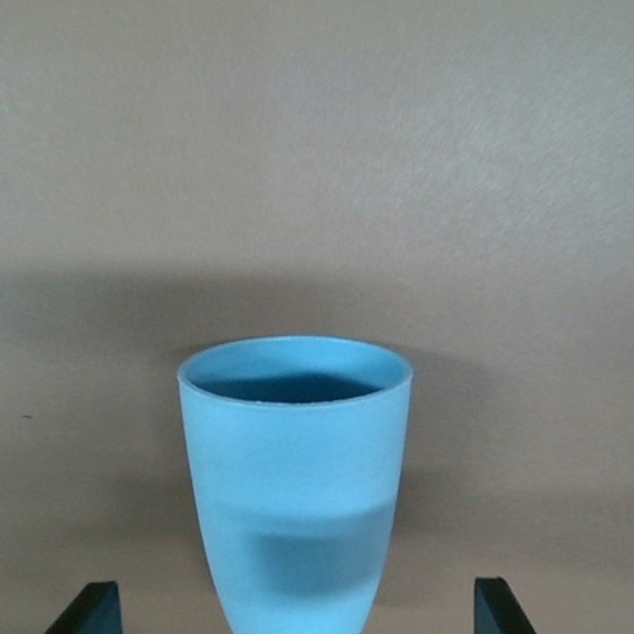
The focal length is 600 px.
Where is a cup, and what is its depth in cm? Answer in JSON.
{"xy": [295, 419], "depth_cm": 18.8}
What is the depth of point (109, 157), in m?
0.23
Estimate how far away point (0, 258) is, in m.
0.23
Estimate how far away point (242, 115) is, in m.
0.22
